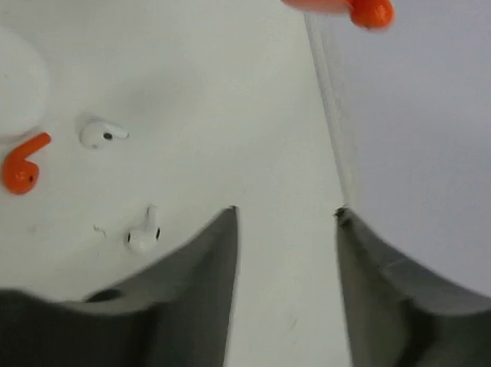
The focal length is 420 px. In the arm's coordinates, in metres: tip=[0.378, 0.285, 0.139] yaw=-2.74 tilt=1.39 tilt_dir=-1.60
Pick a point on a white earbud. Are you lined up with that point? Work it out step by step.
White earbud: at (97, 132)
Going straight down, the gripper lands at: (43, 225)
Error right in the picture ~ 0.013 m
Error up in the picture ~ 0.050 m
Picture right, in the arm's axes = (cos(yaw), sin(yaw)) = (cos(-2.74), sin(-2.74)) = (-0.920, -0.391)
Picture up, in the arm's axes = (-sin(yaw), cos(yaw)) = (0.391, -0.920)
Move = error right * picture right + error up * picture up = 0.013 * (-0.920, -0.391) + 0.050 * (0.391, -0.920) = (0.008, -0.051) m
New position = tip + move = (0.378, 0.285) + (0.008, -0.051) = (0.386, 0.234) m
Distance to move = sqrt(0.008**2 + (-0.051)**2) = 0.052 m
Lined up (within 0.02 m)? 0.052 >= 0.02, so no
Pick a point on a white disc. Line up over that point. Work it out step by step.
White disc: at (0, 73)
Going straight down, the gripper lands at: (43, 225)
Error right in the picture ~ -0.042 m
Error up in the picture ~ 0.057 m
Picture right, in the arm's axes = (cos(yaw), sin(yaw)) = (cos(-2.74), sin(-2.74)) = (-0.920, -0.391)
Picture up, in the arm's axes = (-sin(yaw), cos(yaw)) = (0.391, -0.920)
Move = error right * picture right + error up * picture up = -0.042 * (-0.920, -0.391) + 0.057 * (0.391, -0.920) = (0.061, -0.036) m
New position = tip + move = (0.378, 0.285) + (0.061, -0.036) = (0.439, 0.249) m
Distance to move = sqrt(0.061**2 + (-0.036)**2) = 0.071 m
Lined up before the move (within 0.02 m)? 0.071 >= 0.02, so no
